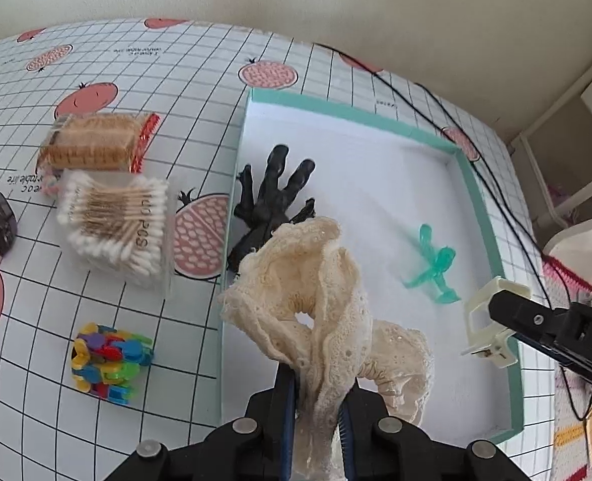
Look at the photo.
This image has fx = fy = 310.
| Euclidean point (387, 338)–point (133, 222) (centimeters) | 16 |
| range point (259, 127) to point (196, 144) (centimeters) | 6 |
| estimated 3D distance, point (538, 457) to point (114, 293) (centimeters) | 41 |
